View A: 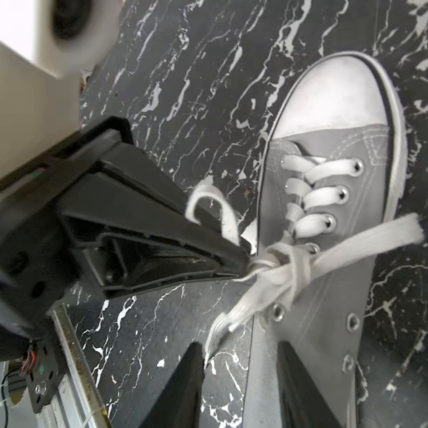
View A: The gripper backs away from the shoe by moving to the left.
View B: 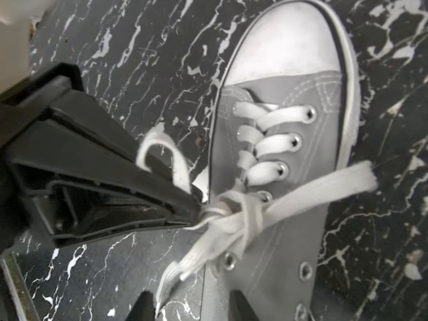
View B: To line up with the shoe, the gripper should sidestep right.
